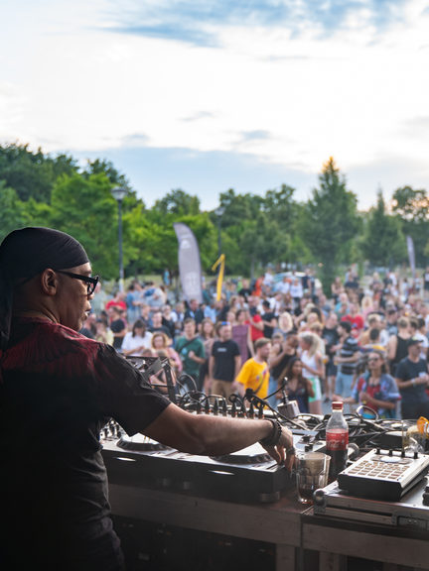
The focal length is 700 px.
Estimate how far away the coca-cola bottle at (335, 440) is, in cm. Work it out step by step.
Edges: (336, 400), (335, 479)
Physical size ~ 29.1 cm
Size in pixels = sqrt((336 - 335)**2 + (479 - 400)**2) = 79 px
Depth = focal length * physical size / size in pixels = 700 * 29.1 / 79 = 257.8 cm
